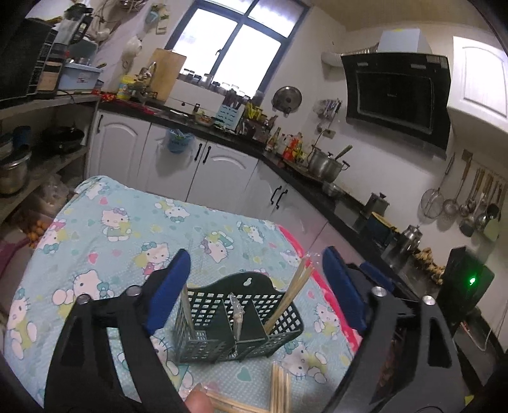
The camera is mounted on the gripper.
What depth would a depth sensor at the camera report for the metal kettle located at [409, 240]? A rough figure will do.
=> approx. 26 in
